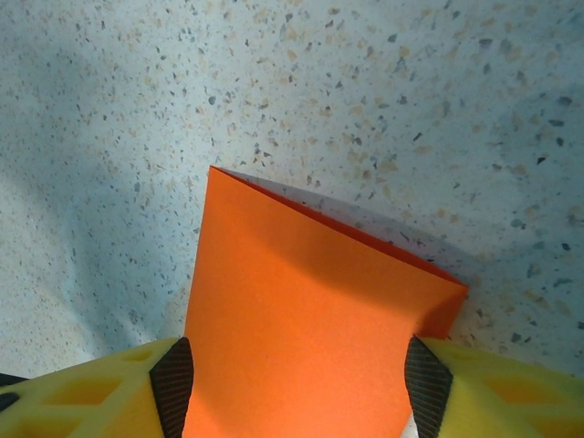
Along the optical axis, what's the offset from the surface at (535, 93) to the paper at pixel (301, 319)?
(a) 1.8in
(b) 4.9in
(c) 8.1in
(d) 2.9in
(a)
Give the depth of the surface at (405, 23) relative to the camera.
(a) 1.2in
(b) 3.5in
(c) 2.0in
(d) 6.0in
(b)
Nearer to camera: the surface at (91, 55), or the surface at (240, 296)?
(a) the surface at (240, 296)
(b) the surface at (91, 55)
(a)
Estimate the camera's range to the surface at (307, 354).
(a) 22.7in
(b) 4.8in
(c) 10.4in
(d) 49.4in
(b)
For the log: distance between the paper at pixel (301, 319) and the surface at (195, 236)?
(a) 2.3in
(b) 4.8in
(a)
